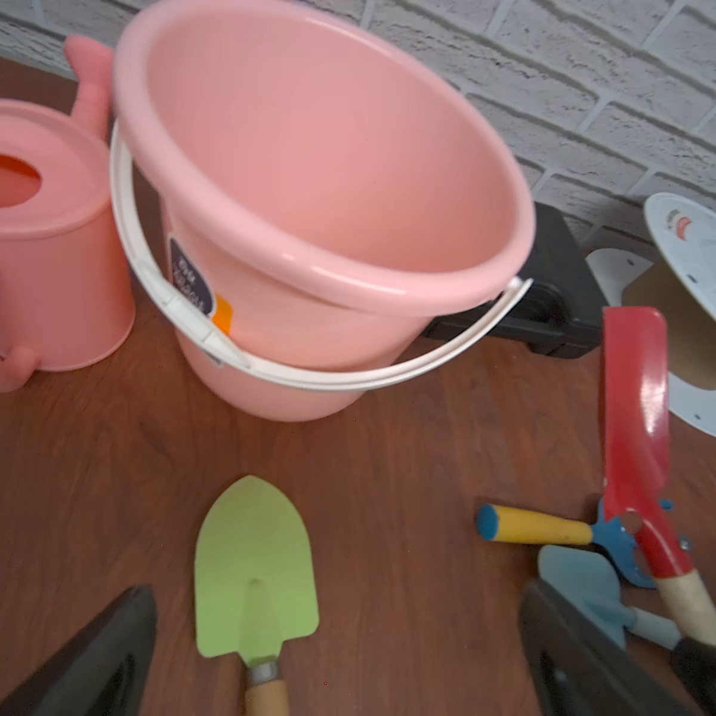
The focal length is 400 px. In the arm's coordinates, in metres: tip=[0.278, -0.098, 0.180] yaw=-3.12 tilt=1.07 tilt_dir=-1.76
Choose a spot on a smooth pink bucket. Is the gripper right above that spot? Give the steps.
Smooth pink bucket: at (333, 335)
Spot straight below the gripper: (235, 623)
Error right in the picture: about 0.012 m
Error up in the picture: about 0.104 m
Picture right, in the arm's axes = (cos(yaw), sin(yaw)) = (cos(-3.12), sin(-3.12)) = (-1.000, -0.022)
Picture up, in the arm's axes = (-sin(yaw), cos(yaw)) = (0.022, -1.000)
Move = error right * picture right + error up * picture up = 0.012 * (-1.000, -0.022) + 0.104 * (0.022, -1.000) = (-0.010, -0.104) m
Target = tip + move = (0.278, -0.098) + (-0.010, -0.104) = (0.268, -0.202) m
Length of the move = sqrt((-0.010)^2 + (-0.104)^2) = 0.104 m
Lined up (within 0.02 m)? 0.104 >= 0.02, so no
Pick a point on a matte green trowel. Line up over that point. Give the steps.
Matte green trowel: at (252, 558)
Spot straight below the gripper: (235, 623)
Error right in the picture: about 0.006 m
Error up in the picture: about 0.033 m
Picture right, in the arm's axes = (cos(yaw), sin(yaw)) = (cos(-3.12), sin(-3.12)) = (-1.000, -0.022)
Picture up, in the arm's axes = (-sin(yaw), cos(yaw)) = (0.022, -1.000)
Move = error right * picture right + error up * picture up = 0.006 * (-1.000, -0.022) + 0.033 * (0.022, -1.000) = (-0.005, -0.033) m
Target = tip + move = (0.278, -0.098) + (-0.005, -0.033) = (0.273, -0.131) m
Length of the move = sqrt((-0.005)^2 + (-0.033)^2) = 0.033 m
Lined up before moving (within 0.02 m)? 0.033 >= 0.02, so no
